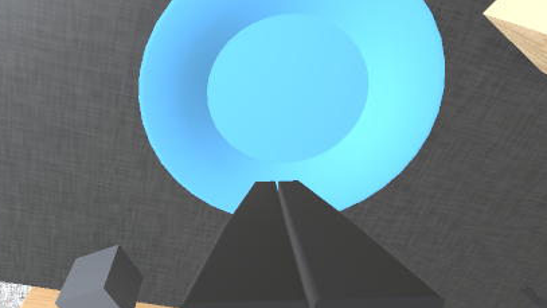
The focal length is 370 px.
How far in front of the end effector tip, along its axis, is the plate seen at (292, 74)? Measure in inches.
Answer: About 4.7 inches, forward only.
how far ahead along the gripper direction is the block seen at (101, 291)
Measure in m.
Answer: About 0.089 metres, forward only.
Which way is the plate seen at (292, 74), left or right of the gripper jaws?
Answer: It's right for the plate seen at (292, 74).
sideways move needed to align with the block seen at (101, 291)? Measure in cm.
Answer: About 10.3 centimetres to the left, I think.
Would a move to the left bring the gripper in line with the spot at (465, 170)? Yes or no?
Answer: No.
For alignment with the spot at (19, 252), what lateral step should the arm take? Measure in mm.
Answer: Around 179 millimetres to the left.
